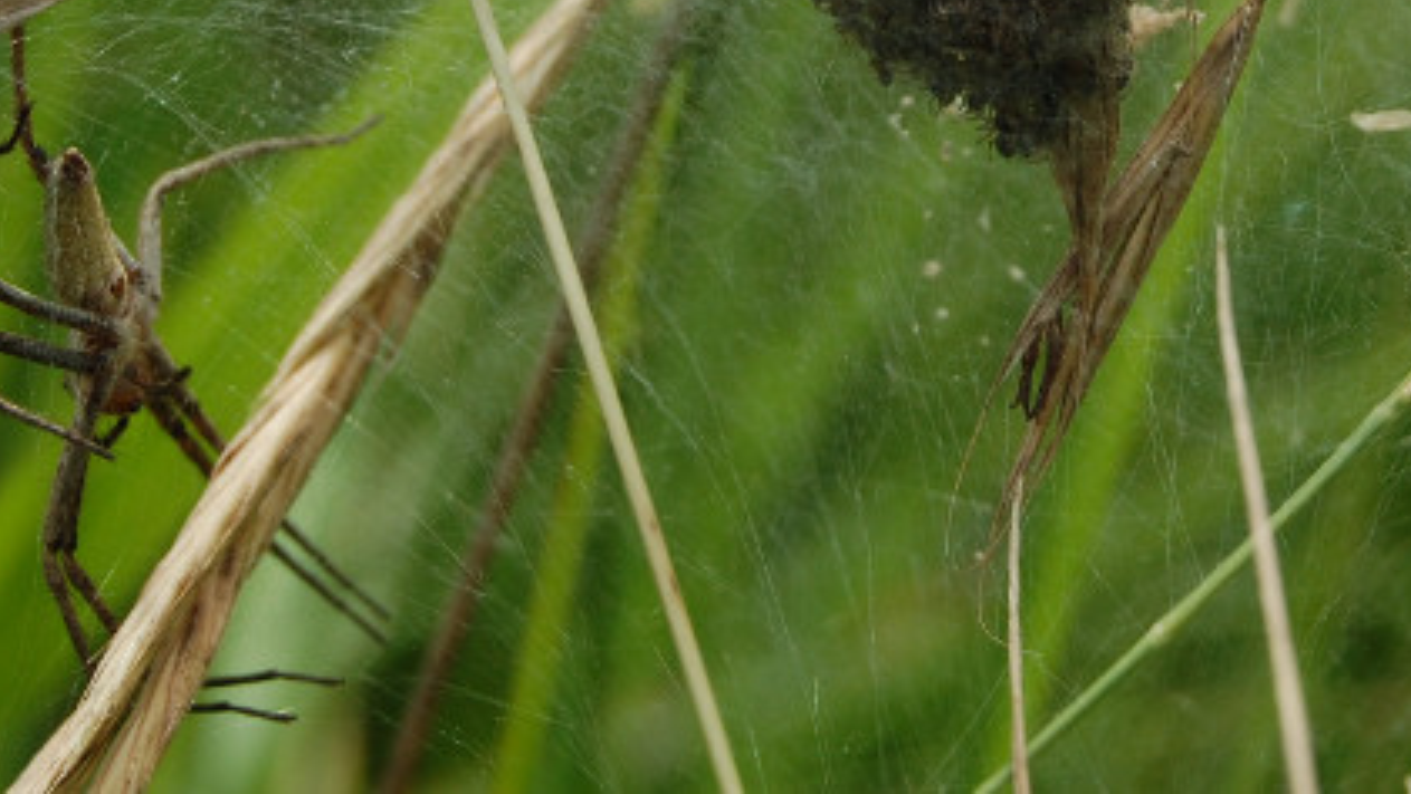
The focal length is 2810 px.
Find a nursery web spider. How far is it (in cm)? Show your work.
Location: (105, 350)
Opposite edges: (18, 28), (253, 711)
Size in the image = sqrt((253 - 18)^2 + (711 - 28)^2) = 722 px
True size ≈ 3.7 cm
Distance = focal length * true size / size in the image = 2810 * 3.7 / 722 = 14.4 cm
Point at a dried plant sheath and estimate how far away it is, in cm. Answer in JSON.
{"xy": [1124, 239], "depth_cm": 12.4}
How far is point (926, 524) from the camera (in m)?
0.152
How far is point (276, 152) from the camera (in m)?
0.155
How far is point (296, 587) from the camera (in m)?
0.160
